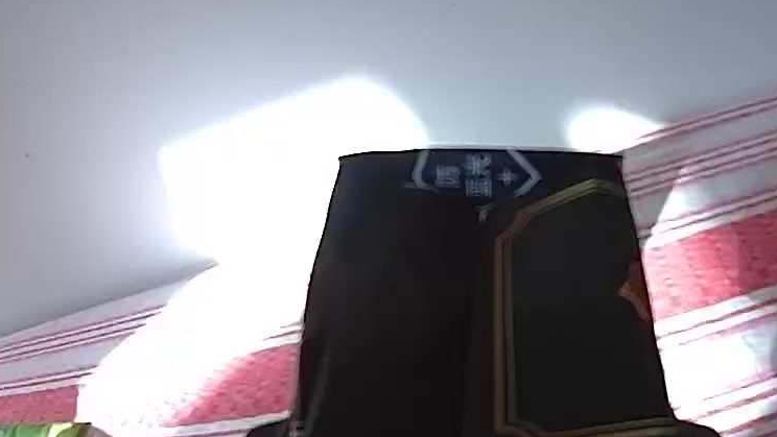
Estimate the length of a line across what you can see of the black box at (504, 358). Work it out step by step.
Physical size ≈ 5.2 cm
Endpoints: (300, 358), (658, 358)
Size in the image = 658 - 300 = 358 px
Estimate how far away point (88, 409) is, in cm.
34.3
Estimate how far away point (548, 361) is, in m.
0.088
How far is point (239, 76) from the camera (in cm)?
38.9
